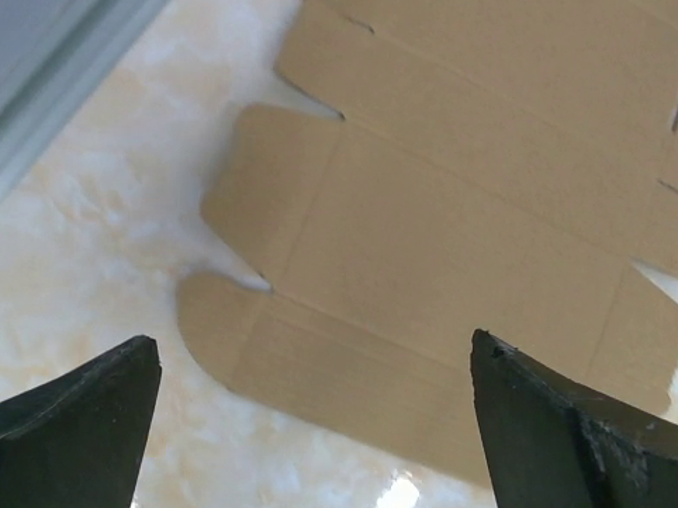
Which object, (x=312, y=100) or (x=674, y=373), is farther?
(x=674, y=373)

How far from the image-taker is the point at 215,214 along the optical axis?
25.5 cm

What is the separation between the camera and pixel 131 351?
126 millimetres

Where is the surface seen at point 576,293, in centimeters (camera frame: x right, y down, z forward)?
(12.6, 2.1, 29.8)

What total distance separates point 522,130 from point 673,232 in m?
0.106

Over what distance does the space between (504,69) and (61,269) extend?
243 millimetres

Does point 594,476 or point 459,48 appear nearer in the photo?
point 594,476

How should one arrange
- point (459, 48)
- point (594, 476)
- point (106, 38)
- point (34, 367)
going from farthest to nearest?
point (459, 48) → point (106, 38) → point (34, 367) → point (594, 476)

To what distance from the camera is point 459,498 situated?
271 mm

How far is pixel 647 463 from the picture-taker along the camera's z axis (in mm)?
70

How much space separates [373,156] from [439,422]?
13.6 cm

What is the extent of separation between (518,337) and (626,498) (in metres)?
0.220

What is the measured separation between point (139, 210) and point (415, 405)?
161 millimetres

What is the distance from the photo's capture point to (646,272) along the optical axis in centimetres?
31.0

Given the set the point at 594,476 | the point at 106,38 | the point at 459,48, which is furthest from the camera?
the point at 459,48

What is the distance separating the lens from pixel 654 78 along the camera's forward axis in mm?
322

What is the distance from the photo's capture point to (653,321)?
308 mm

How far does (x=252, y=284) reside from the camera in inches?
10.07

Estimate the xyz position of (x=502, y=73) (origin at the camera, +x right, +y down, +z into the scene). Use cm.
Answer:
(8.6, -9.5, 29.9)

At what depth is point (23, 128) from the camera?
23.8cm

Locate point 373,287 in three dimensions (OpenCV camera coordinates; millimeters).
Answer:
(17, 17, 270)

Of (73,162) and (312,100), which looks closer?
(73,162)

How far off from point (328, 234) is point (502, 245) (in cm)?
9.3
